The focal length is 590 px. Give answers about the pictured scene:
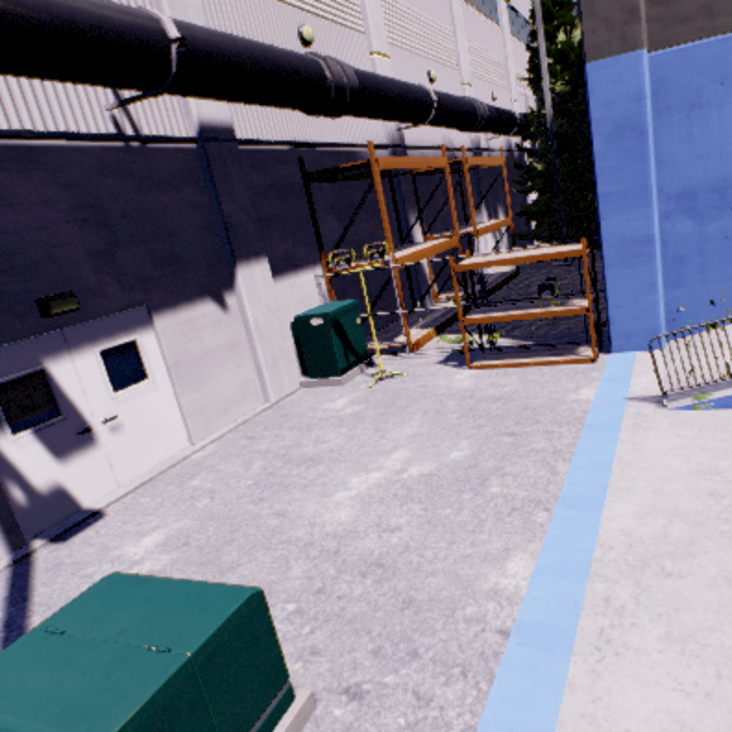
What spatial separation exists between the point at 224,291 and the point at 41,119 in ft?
12.6

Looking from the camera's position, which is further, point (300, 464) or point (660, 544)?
point (300, 464)

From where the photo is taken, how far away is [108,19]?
7957 mm

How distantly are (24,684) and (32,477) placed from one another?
17.8 ft

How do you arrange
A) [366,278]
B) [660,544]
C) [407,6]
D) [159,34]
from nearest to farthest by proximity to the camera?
[660,544]
[159,34]
[366,278]
[407,6]

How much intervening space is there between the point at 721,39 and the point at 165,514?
11062 millimetres

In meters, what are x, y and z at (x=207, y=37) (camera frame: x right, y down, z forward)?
(-2.29, -4.93, 9.47)

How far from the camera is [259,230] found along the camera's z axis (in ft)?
40.3

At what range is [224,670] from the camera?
12.2 ft

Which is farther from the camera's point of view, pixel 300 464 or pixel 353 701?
pixel 300 464

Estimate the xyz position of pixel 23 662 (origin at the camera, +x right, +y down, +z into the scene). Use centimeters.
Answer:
(-202, 179, 383)

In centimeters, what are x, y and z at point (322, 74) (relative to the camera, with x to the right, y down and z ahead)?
(-75, -572, 1205)

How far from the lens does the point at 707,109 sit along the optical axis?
928 centimetres

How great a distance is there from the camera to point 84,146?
937 centimetres

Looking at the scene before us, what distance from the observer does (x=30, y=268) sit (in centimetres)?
858

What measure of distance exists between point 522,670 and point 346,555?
2.52m

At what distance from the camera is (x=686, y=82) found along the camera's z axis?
9318 mm

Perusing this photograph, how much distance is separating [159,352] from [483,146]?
20277 millimetres

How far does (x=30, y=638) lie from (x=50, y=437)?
5154mm

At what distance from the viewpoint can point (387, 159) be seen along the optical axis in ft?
44.4

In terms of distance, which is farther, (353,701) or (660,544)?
(660,544)

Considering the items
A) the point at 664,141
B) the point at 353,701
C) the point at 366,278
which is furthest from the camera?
the point at 366,278

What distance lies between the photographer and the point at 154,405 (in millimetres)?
10197
